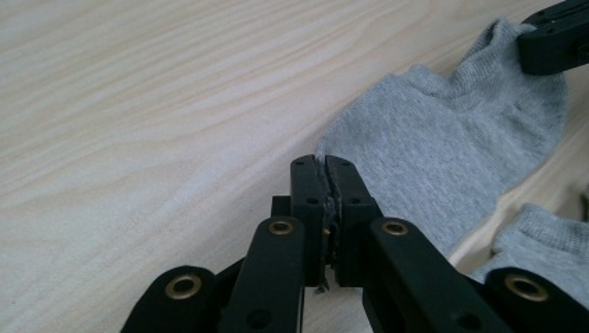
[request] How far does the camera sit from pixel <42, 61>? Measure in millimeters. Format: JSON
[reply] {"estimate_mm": 150}
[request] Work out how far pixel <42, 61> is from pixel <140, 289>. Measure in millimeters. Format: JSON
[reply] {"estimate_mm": 127}
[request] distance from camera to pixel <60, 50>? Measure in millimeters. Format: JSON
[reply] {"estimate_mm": 154}
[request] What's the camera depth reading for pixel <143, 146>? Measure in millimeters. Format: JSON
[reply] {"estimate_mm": 135}
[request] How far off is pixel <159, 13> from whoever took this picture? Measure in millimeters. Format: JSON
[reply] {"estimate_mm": 175}
